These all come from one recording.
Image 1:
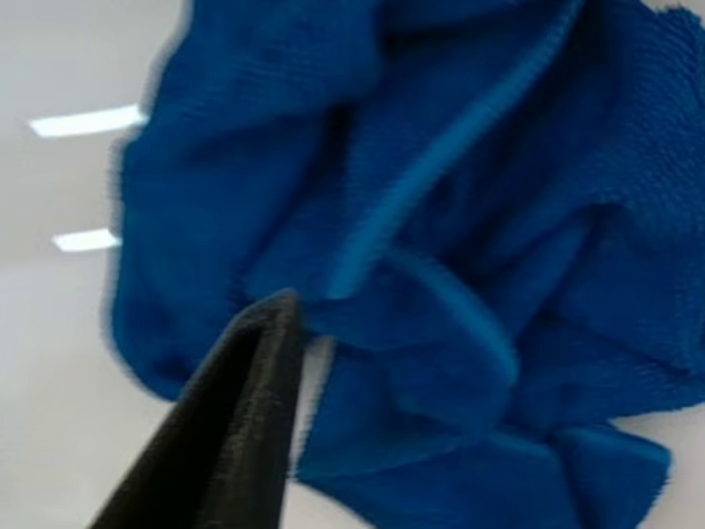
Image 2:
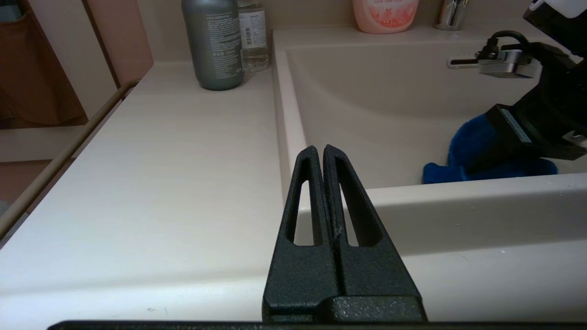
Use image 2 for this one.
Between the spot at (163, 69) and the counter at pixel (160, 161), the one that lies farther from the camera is the spot at (163, 69).
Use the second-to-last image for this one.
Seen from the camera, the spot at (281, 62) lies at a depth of 18.0 cm.
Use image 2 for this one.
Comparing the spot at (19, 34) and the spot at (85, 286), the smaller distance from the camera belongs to the spot at (85, 286).
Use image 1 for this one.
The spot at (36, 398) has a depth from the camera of 25.6 cm.
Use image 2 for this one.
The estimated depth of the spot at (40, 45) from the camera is 50.3 cm.
